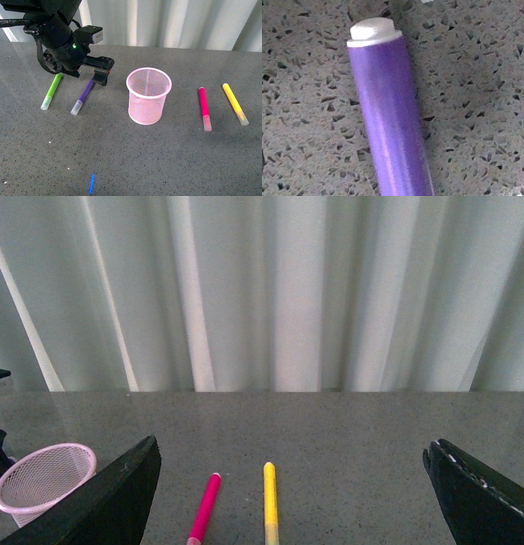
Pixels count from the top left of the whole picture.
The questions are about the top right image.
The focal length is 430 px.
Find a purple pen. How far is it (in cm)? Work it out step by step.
Position in the image: (399, 161)
Opposite edges: (376, 172), (426, 160)
Size in the image = sqrt((426 - 376)**2 + (172 - 160)**2) = 51 px
True size ~ 1.5 cm
Depth = focal length * true size / size in the image = 430 * 1.5 / 51 = 12.6 cm
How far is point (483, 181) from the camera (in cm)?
13.3
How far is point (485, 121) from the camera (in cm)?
13.0
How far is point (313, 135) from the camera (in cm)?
12.9
